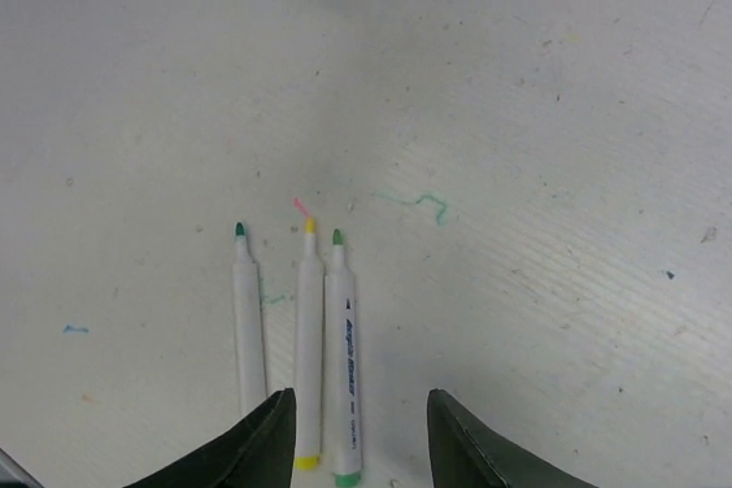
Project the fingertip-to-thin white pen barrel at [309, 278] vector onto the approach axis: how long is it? 0.079m.
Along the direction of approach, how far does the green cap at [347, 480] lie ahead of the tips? 0.007m.
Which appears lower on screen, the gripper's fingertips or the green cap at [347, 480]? The green cap at [347, 480].
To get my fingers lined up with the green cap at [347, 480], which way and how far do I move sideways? 0.006m to the left.
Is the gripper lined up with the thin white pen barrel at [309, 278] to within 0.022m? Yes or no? No.
